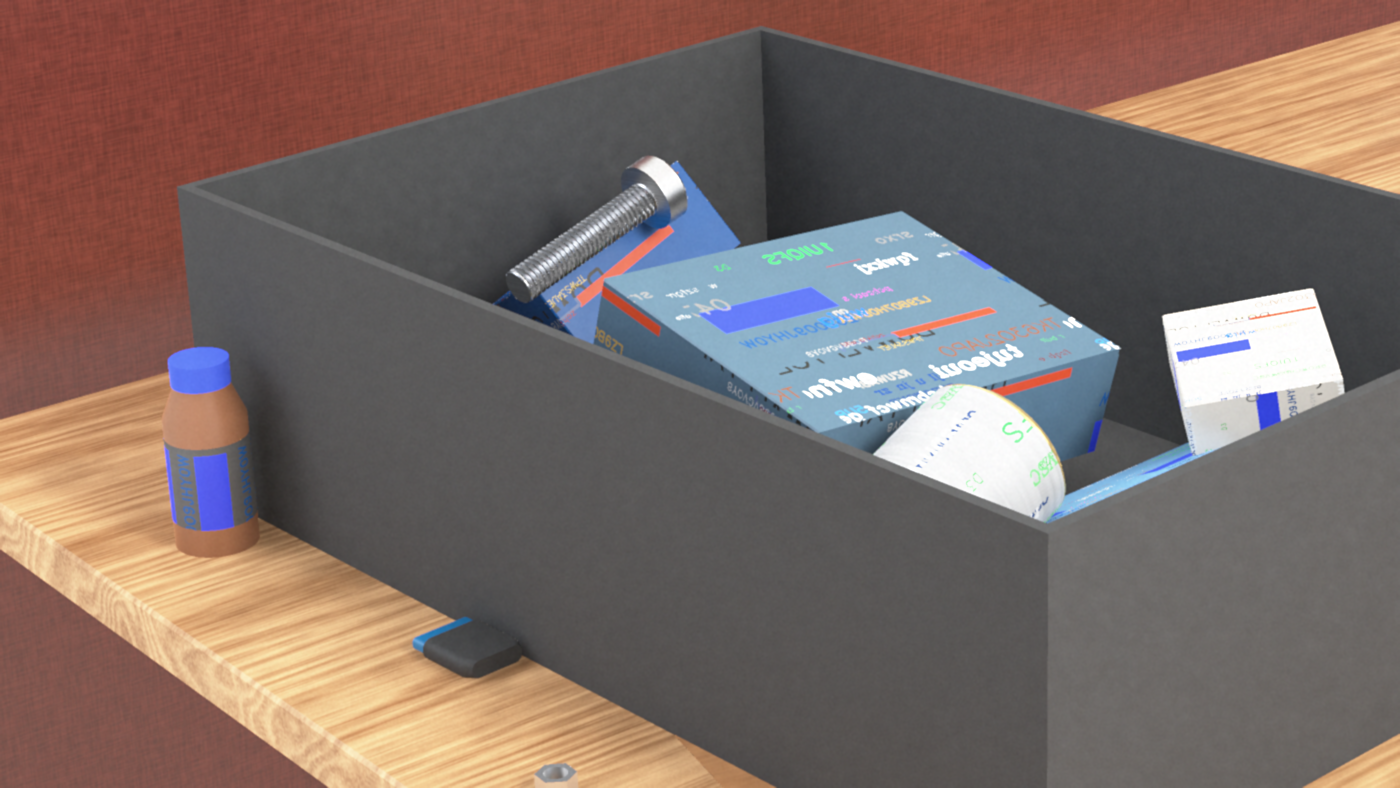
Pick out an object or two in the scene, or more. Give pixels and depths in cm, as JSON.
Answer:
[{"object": "bottle", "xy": [208, 457], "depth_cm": 153.0}, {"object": "box", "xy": [860, 332], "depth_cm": 141.9}]

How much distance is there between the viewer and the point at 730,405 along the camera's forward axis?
1.264 m

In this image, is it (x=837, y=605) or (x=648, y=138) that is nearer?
(x=837, y=605)

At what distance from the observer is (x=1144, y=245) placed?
1607 millimetres

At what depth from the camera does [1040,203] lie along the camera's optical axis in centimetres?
165.7

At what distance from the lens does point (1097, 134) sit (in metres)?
1.610

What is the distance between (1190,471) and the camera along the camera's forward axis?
118.5cm

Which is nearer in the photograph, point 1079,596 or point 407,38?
point 1079,596

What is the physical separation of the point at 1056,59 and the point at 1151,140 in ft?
2.391

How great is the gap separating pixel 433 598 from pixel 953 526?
0.383 m

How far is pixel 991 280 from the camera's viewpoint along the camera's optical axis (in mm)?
1490

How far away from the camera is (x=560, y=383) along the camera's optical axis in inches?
53.19

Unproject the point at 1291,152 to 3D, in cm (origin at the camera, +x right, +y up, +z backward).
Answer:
(40.1, 16.4, -208.7)

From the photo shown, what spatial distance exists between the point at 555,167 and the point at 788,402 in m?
0.408

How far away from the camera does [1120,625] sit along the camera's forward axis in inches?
46.52

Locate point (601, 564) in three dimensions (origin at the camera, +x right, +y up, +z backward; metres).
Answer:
(-0.044, -0.076, -1.366)

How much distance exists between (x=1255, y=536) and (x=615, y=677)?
311 millimetres

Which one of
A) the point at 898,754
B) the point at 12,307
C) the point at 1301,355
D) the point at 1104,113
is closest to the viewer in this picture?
the point at 898,754
